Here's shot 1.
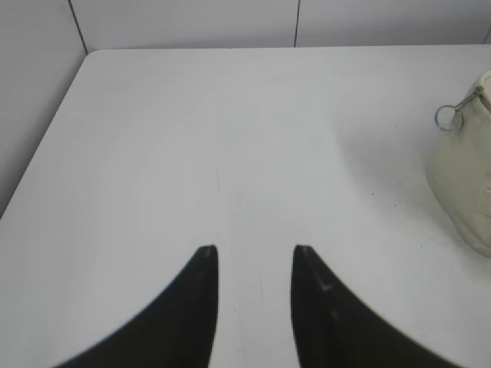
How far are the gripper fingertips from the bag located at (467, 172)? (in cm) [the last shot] 34.6
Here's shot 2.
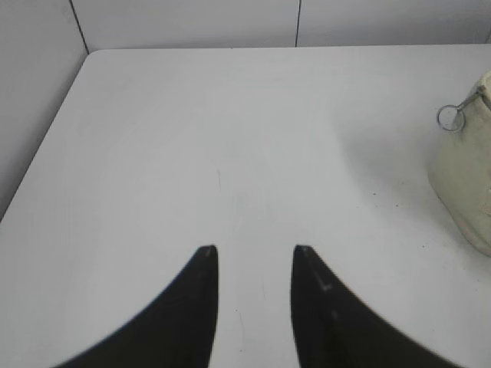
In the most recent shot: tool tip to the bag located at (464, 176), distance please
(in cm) 35.4
